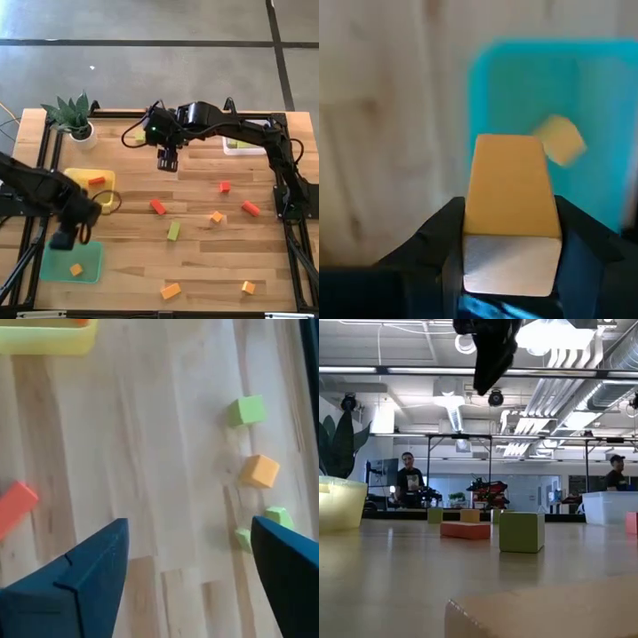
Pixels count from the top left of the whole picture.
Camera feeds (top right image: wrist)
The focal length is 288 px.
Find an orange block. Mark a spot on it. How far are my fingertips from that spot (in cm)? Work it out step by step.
Where the fingertips would meet: pixel (506, 212), depth ≈ 11.0 cm
Orange block: pixel (509, 185), depth ≈ 9.9 cm
Ahead = object depth - fingertip depth = 9.9 - 11.0 = -1.1 cm
Right of the fingertips ≈ 0.0 cm
Down from the fingertips ≈ -1.1 cm
Total distance = √(ahead² + right² + down²) = √((-1.1)² + 0.0² + (-1.1)²) = 1.6 cm
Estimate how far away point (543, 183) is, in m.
0.100
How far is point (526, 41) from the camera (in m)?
0.249
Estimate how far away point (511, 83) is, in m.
0.257
